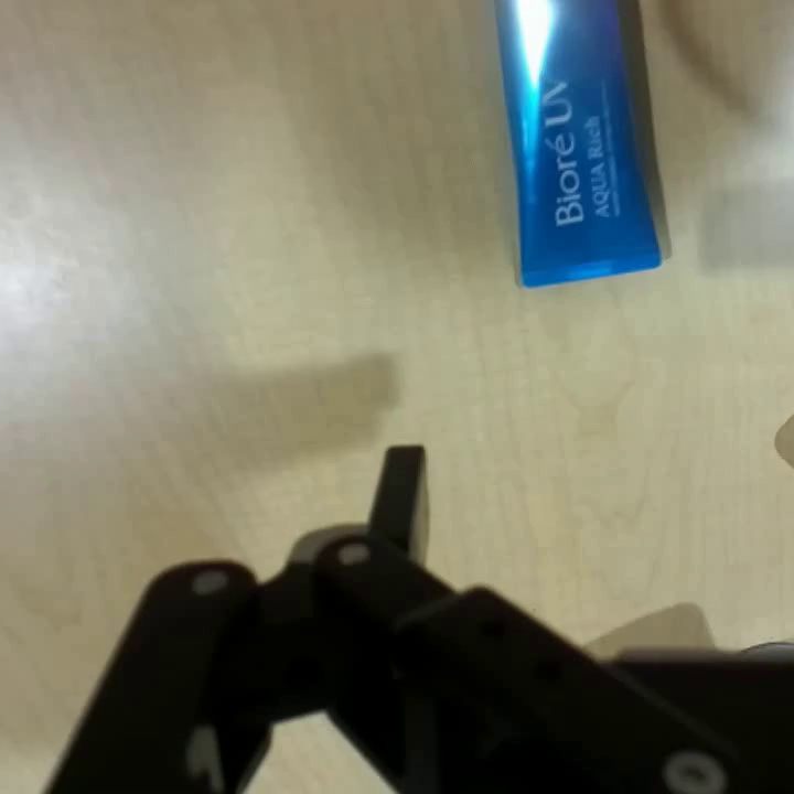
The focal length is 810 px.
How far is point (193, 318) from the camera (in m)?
0.319
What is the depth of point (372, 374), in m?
0.330
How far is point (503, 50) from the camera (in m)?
0.283
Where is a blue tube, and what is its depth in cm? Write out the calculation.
Pixel: (585, 205)
Edge pixels: (511, 143), (637, 132)
Apparent size = sqrt((637 - 511)**2 + (143 - 132)**2) = 126 px
Real size ~ 4.5 cm
Distance = focal length * real size / apparent size = 810 * 4.5 / 126 = 28.9 cm
